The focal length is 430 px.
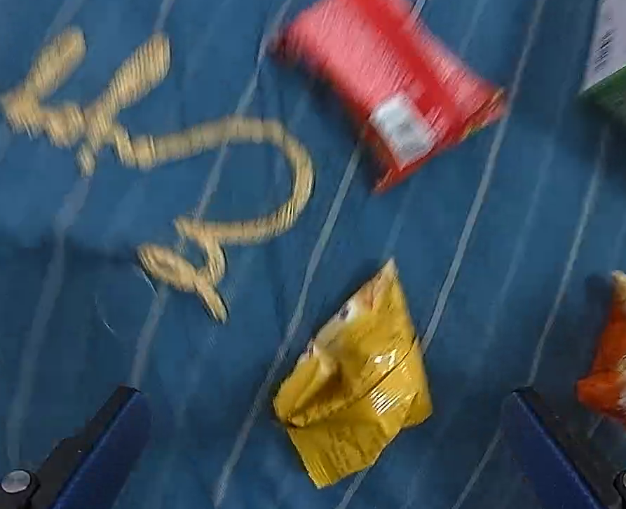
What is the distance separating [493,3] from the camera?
0.218 meters

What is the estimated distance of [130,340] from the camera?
212mm

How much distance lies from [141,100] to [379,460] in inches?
9.24

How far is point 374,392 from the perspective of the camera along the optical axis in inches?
7.35

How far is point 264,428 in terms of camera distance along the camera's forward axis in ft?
0.696

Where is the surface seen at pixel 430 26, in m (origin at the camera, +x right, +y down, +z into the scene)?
(0.067, -0.131, 0.216)

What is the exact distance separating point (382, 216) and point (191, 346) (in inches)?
4.63

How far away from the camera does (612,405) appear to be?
185 millimetres

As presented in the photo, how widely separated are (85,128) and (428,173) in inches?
7.48

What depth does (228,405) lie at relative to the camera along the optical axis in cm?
21.2

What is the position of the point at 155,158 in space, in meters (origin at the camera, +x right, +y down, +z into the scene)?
(-0.083, -0.051, 0.213)

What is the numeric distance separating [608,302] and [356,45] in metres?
0.206

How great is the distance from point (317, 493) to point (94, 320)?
15.4cm

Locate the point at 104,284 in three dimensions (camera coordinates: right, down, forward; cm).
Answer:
(-11.1, 1.6, 21.1)

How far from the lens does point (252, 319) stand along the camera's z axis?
0.698ft

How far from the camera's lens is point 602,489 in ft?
0.191

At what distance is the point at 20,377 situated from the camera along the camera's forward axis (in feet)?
0.685

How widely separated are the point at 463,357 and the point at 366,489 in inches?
3.57
